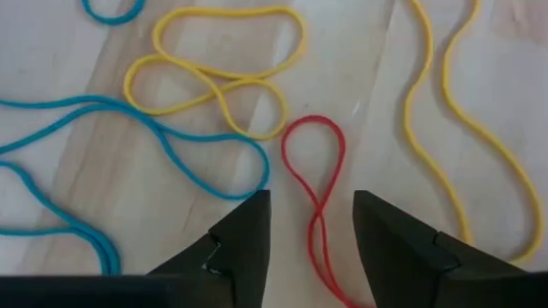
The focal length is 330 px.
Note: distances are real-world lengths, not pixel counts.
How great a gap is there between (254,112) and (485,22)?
11.3 centimetres

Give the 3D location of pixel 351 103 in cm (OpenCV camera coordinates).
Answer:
(3.4, -2.2, 14.2)

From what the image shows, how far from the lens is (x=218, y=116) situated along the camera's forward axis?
0.144m

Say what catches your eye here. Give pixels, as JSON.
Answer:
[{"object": "red band", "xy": [319, 190]}]

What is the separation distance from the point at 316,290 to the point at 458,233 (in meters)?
0.062

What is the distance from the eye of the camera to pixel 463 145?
13.7 centimetres

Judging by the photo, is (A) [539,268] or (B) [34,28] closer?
(A) [539,268]

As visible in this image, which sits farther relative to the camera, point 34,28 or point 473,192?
point 34,28

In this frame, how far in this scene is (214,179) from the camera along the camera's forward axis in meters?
0.139

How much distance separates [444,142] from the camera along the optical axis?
0.451 ft

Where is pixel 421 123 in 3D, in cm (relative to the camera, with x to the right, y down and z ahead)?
(6.3, -1.3, 13.9)

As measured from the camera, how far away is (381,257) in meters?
0.084

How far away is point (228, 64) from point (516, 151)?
5.10 inches

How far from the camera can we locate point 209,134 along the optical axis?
143 mm

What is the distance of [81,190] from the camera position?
0.463ft

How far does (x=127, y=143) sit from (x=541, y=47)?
18.8 cm

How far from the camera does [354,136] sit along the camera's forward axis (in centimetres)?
14.0
